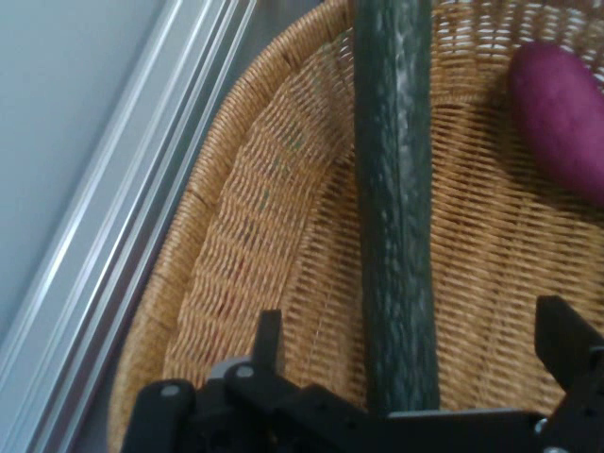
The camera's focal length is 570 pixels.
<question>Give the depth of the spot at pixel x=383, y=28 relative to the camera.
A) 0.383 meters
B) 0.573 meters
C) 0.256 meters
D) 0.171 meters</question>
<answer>C)</answer>
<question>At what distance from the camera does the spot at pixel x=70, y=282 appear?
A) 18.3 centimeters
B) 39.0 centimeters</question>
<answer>B)</answer>
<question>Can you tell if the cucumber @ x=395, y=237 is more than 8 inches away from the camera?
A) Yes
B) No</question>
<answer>A)</answer>
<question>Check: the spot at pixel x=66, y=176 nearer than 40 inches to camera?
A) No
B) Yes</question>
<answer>B)</answer>
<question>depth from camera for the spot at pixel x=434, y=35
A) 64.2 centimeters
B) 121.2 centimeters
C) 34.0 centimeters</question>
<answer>C)</answer>
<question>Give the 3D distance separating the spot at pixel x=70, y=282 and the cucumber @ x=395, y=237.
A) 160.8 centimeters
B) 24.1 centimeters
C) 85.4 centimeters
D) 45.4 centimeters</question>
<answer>B)</answer>
